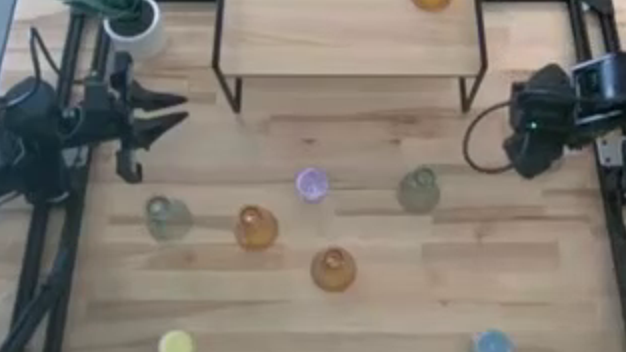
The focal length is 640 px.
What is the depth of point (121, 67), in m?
0.899
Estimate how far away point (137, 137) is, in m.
0.857
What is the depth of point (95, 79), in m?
0.837
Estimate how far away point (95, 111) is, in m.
0.818
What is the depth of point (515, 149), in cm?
85.8
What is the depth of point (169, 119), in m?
0.884
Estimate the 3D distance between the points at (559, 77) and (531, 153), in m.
0.110
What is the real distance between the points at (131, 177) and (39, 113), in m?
0.142
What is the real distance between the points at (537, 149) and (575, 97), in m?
0.129
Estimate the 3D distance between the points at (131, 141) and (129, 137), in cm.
0.6
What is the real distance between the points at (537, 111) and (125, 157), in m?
0.526
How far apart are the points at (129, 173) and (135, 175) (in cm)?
1.3
